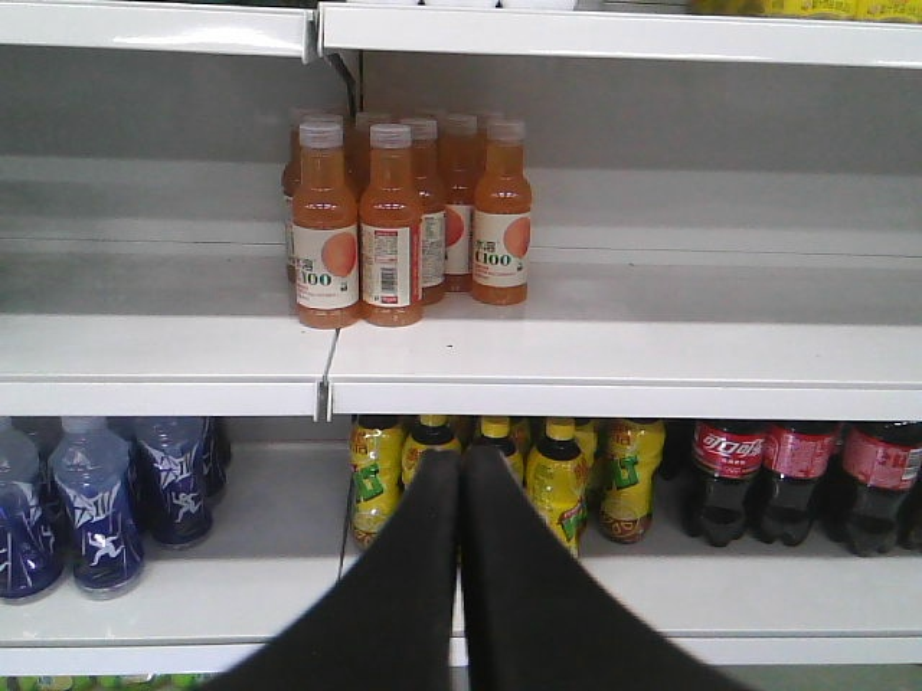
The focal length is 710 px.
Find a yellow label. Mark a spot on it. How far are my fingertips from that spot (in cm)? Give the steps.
Where the fingertips would meet: pixel (458, 501), depth: about 12.0 cm
Yellow label: pixel (636, 445), depth: about 82.5 cm
Ahead = object depth - fingertip depth = 82.5 - 12.0 = 70.5 cm
Right of the fingertips: about 20.6 cm
Down from the fingertips: about 11.1 cm
Total distance = sqrt(ahead^2 + right^2 + down^2) = sqrt(70.5^2 + 20.6^2 + 11.1^2) = 74.3 cm
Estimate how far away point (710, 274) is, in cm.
92.0
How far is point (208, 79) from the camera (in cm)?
84.5
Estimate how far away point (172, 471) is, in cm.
81.3
